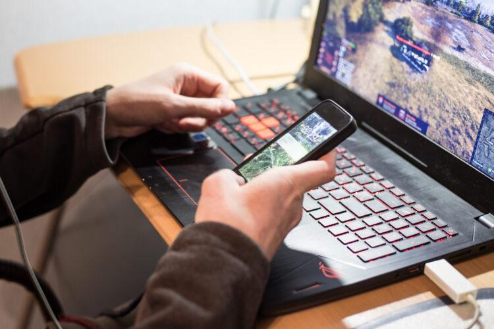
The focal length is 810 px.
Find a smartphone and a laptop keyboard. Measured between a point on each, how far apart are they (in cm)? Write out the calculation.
Smartphone: pixel (301, 140), depth ≈ 79.0 cm
Laptop keyboard: pixel (346, 195), depth ≈ 83.5 cm
Difference in the image plane ≈ 7.4 cm
Depth difference = 83.5 - 79.0 = 4.5 cm
Total distance = √(difference in the image plane² + depth difference²) = √(7.4² + 4.5²) = 8.7 cm
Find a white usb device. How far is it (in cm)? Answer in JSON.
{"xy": [450, 280], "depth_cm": 74.2}
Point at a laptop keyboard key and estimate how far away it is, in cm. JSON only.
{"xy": [376, 253], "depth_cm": 76.1}
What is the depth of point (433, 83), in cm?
85.5
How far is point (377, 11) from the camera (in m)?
0.921
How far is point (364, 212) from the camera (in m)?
0.810
